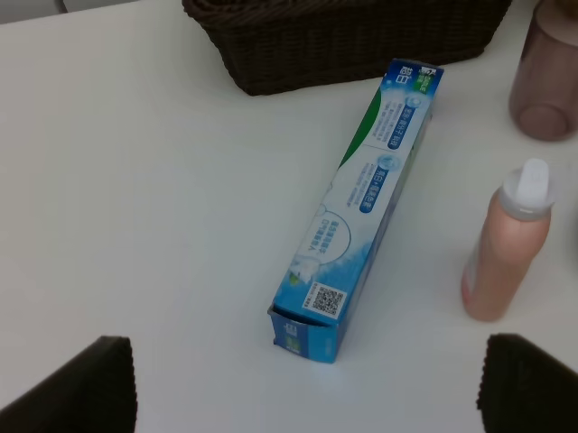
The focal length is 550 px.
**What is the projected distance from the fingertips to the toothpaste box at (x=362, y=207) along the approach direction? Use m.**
Looks like 0.22 m.

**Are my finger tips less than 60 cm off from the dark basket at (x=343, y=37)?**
Yes.

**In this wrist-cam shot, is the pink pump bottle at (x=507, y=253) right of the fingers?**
Yes.

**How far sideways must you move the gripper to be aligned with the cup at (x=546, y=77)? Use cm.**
Close to 18 cm to the right.

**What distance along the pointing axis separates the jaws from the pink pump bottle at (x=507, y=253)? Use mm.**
166 mm.

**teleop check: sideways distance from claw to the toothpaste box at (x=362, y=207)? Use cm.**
Best guess: 4 cm to the right.

